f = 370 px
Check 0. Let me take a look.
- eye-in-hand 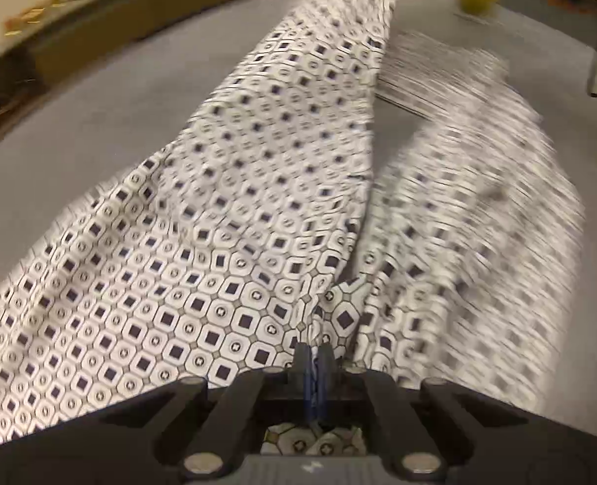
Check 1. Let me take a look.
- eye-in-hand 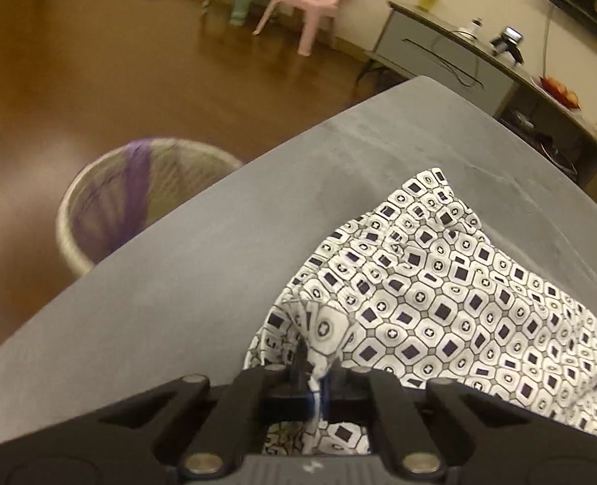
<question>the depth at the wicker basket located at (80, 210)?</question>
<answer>Somewhere near 42.3 cm.</answer>
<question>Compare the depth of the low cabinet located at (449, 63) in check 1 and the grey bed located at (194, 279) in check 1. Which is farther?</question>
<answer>It's the low cabinet.</answer>
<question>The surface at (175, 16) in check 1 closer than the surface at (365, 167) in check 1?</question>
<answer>nope</answer>
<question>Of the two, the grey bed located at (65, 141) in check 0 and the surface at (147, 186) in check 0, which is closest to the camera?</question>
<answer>The surface at (147, 186) in check 0 is the nearer one.</answer>
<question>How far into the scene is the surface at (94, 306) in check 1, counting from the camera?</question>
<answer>About 15.4 cm.</answer>
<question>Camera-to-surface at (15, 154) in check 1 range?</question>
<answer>83.1 cm or so.</answer>
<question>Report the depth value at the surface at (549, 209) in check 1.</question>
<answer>That's 38.1 cm.</answer>
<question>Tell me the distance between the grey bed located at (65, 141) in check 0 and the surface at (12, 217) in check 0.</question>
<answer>Around 11.4 cm, point to point.</answer>
